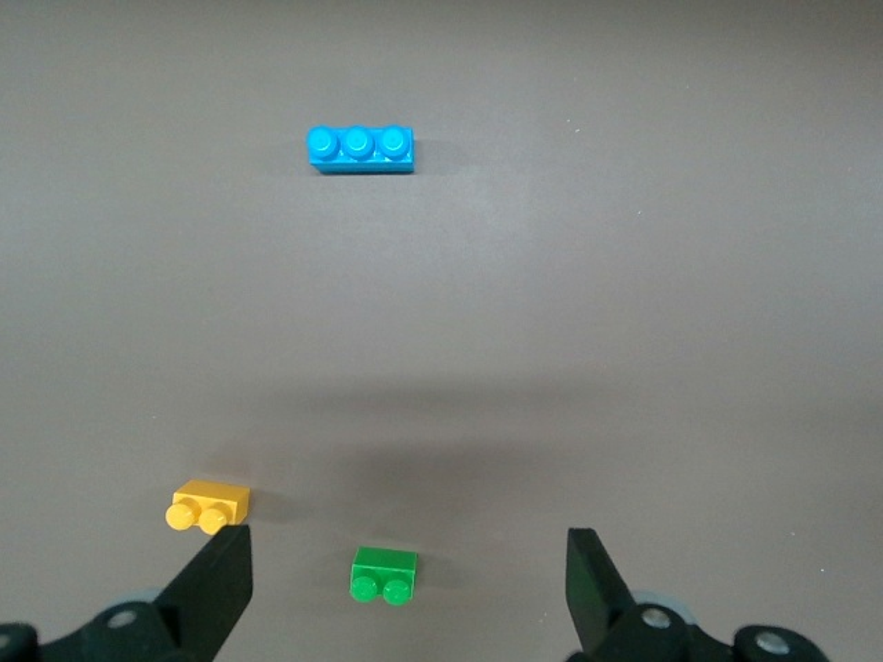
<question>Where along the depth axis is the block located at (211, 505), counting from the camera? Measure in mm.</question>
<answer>519 mm.</answer>
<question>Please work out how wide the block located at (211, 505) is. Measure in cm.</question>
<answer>7.1 cm.</answer>
